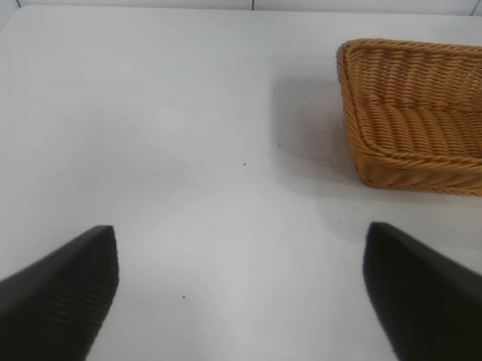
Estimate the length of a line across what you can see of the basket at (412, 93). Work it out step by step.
Actual size ≈ 17.8 cm
Opposite edges: (409, 41), (409, 189)
Size in the image = 189 − 41 = 148 px
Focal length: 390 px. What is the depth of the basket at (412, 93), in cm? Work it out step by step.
Depth = focal length × actual size ÷ size in the image = 390 × 17.8 ÷ 148 = 46.9 cm
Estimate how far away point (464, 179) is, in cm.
39.9
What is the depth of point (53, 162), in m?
0.444
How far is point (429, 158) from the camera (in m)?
0.360
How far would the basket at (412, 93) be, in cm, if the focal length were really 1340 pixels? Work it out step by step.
Depth = focal length × actual size ÷ size in the image = 1340 × 17.8 ÷ 148 = 161.2 cm
